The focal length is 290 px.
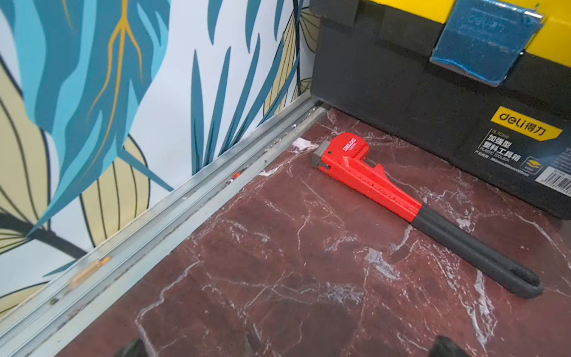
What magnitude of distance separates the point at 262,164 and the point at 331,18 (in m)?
0.166

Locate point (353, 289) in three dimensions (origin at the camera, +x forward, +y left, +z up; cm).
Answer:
(22.2, -5.3, -8.2)

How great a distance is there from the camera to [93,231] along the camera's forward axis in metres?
0.261

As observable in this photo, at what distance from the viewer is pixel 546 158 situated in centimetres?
27.6

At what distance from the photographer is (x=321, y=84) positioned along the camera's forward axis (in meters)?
0.379

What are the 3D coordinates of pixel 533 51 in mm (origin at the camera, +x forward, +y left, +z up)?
(233, -203, 97)

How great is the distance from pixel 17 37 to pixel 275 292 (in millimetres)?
214

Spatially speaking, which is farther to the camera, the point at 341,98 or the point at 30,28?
the point at 341,98

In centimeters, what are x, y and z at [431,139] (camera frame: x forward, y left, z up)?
(33.4, -17.2, 4.2)

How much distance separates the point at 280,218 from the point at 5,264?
209mm

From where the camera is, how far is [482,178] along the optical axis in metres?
0.325

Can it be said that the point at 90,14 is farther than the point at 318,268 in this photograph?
No

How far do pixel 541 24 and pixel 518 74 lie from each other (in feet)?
0.121

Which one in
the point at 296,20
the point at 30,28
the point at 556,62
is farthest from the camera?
the point at 296,20

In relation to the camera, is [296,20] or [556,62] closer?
[556,62]

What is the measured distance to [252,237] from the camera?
0.243m

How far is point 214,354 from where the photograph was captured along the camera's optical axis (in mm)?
182

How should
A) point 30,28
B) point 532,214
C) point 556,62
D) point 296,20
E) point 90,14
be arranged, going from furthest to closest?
point 296,20 → point 532,214 → point 556,62 → point 90,14 → point 30,28

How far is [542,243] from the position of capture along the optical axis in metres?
0.276

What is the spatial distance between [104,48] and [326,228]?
214 millimetres

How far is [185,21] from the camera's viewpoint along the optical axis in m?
0.244

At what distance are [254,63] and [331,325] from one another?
11.04 inches

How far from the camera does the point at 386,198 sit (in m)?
0.272
